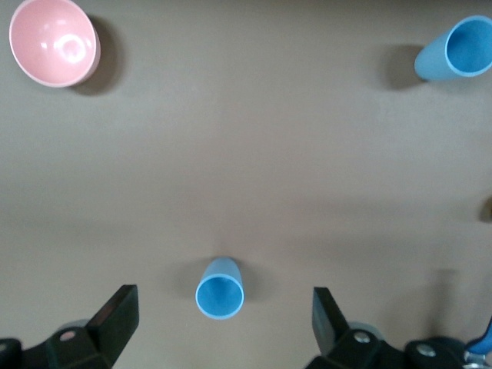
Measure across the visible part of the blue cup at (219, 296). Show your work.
True span ≈ 11.1 cm
Edge pixels: (219, 257), (219, 319)
Apparent span = 319 − 257 = 62 px
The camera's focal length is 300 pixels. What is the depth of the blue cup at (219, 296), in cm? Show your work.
Distance = focal length × true span / apparent span = 300 × 11.1 / 62 = 53.7 cm
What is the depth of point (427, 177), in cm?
55.6
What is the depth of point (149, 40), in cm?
51.6
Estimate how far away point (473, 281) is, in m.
0.593
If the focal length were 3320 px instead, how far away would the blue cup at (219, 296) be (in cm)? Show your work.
Distance = focal length × true span / apparent span = 3320 × 11.1 / 62 = 594.4 cm
